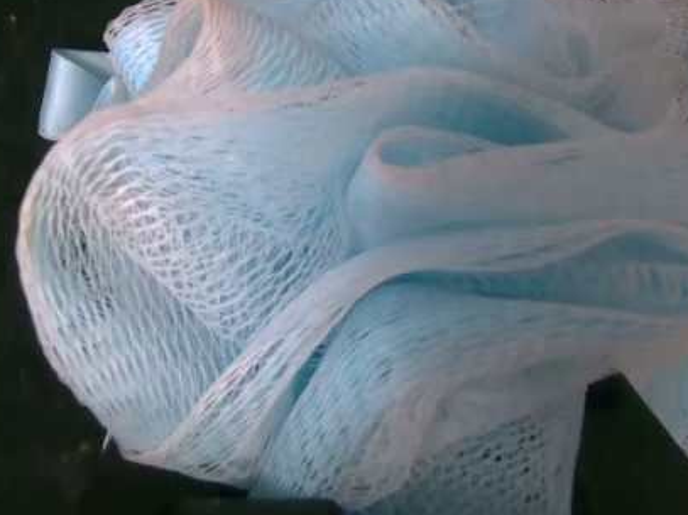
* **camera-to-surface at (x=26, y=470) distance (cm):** 14
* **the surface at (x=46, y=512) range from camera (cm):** 15
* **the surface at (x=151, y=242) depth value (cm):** 8
